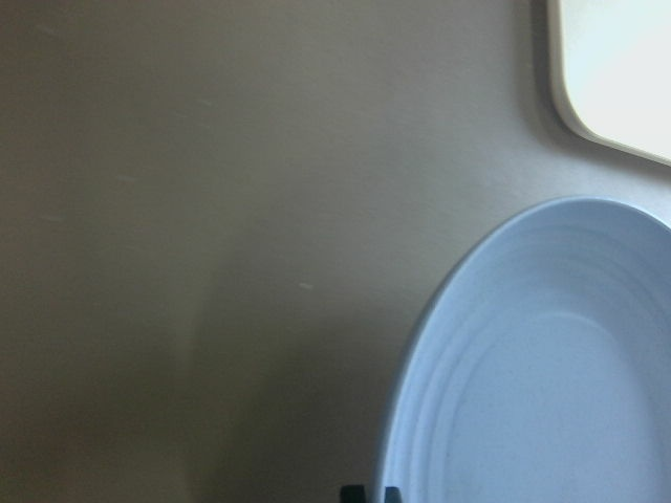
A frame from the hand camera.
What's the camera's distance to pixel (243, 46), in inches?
Estimated at 7.6 inches.

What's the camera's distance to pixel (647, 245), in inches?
Estimated at 7.9 inches.

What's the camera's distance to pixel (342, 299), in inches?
Estimated at 8.0 inches.

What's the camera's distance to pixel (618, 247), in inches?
Estimated at 7.8 inches.

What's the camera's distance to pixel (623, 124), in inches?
Estimated at 12.3 inches.

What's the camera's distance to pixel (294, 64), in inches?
Estimated at 8.1 inches.

